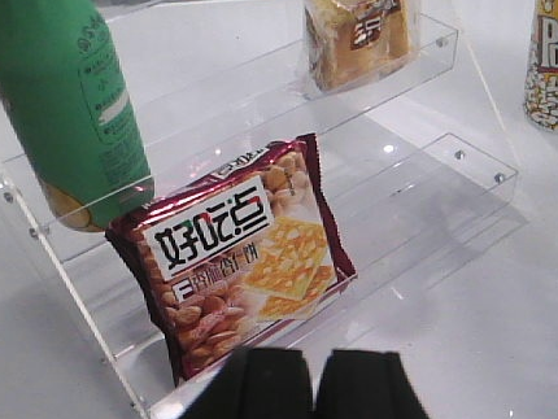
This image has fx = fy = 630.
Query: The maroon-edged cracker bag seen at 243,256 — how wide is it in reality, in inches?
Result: ~5.3 in
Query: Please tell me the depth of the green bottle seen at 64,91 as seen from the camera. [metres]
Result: ~0.330 m
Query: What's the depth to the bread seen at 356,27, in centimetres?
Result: ~44.4 cm
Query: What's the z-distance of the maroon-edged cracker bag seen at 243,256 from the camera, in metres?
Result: ~0.400 m
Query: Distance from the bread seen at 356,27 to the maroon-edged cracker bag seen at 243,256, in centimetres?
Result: ~18.0 cm
